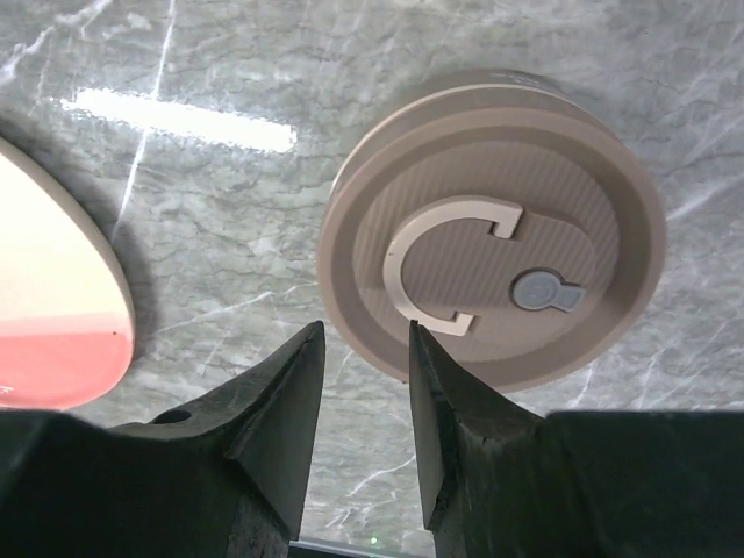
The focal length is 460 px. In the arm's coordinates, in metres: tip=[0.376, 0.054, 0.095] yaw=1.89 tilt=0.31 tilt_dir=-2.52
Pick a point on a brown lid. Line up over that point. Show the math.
Brown lid: at (494, 220)
Spot straight below the gripper: (371, 296)
Gap right in the picture ~ 0.039 m
Gap up in the picture ~ 0.033 m
Picture right, in the arm's axes = (cos(yaw), sin(yaw)) = (cos(1.89), sin(1.89)) = (-0.314, 0.949)
Picture up, in the arm's axes = (-sin(yaw), cos(yaw)) = (-0.949, -0.314)
Move = gap right * picture right + gap up * picture up = 0.039 * (-0.314, 0.949) + 0.033 * (-0.949, -0.314) = (-0.044, 0.027) m
Target = tip + move = (0.376, 0.054) + (-0.044, 0.027) = (0.332, 0.081) m
Distance to move = sqrt((-0.044)**2 + 0.027**2) = 0.052 m
Lined up to begin with (within 0.02 m)? 0.052 >= 0.02, so no
